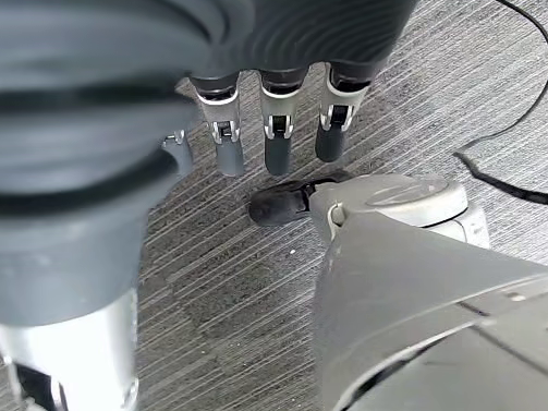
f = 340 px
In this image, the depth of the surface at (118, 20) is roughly 41 mm.
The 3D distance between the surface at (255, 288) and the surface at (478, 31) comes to 558 mm.
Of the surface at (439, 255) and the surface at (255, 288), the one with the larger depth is the surface at (255, 288).
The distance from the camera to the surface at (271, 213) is 587 mm.
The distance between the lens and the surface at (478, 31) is 571 mm.
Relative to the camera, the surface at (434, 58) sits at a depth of 581 mm.
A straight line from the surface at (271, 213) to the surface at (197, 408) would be 406 mm long.
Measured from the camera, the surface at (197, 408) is 652 mm away.
